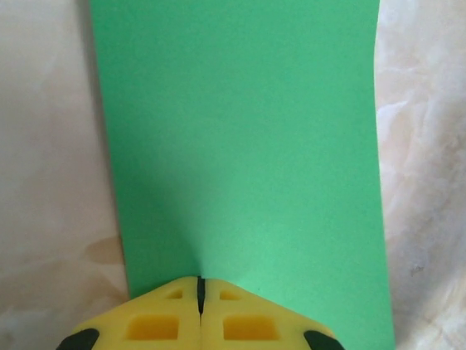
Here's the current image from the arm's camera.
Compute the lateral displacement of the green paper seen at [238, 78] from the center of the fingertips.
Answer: right by 0.009 meters
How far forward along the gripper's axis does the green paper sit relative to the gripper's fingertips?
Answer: 0.016 meters
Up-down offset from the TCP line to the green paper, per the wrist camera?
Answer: up by 0.058 meters
